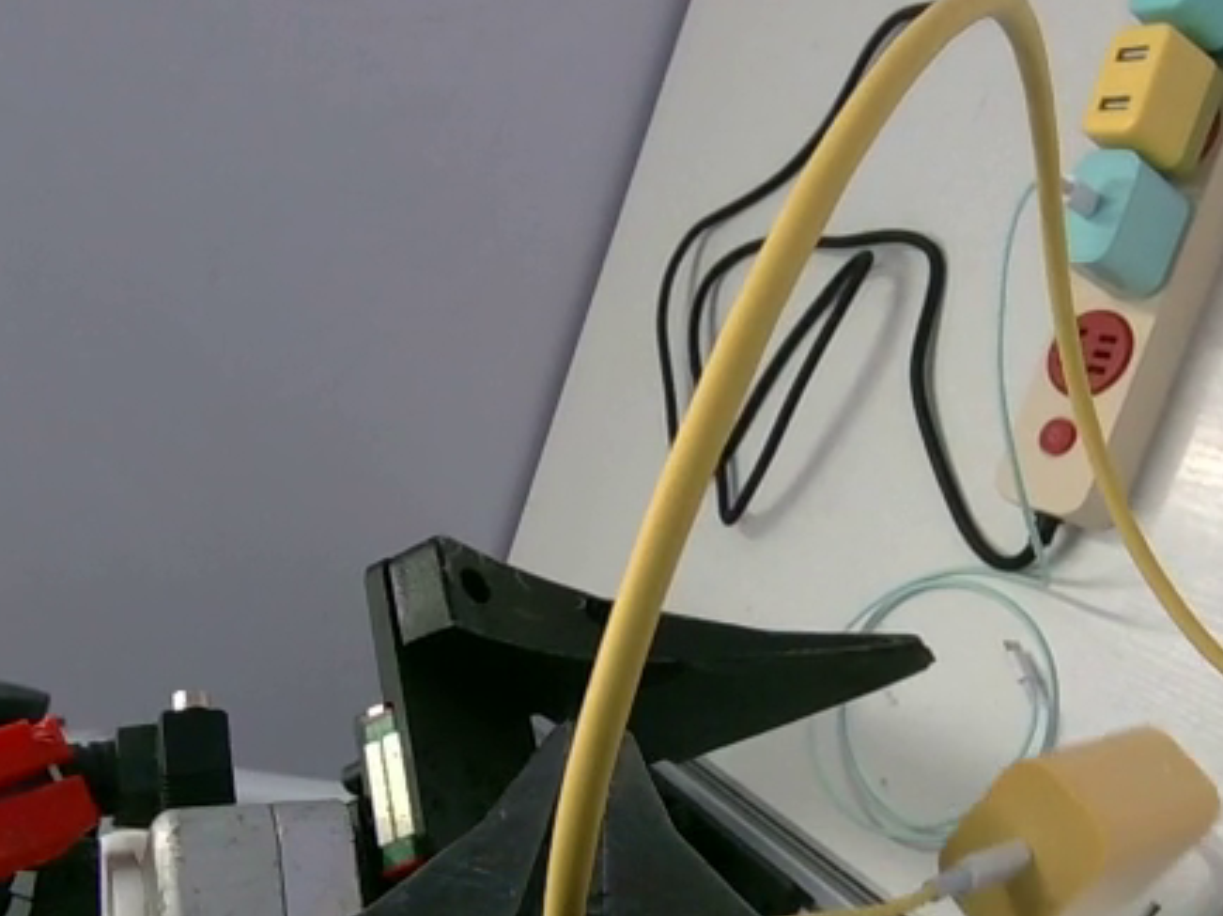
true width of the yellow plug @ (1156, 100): 47 mm
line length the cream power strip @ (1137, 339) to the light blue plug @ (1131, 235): 44 mm
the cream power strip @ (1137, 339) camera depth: 437 mm
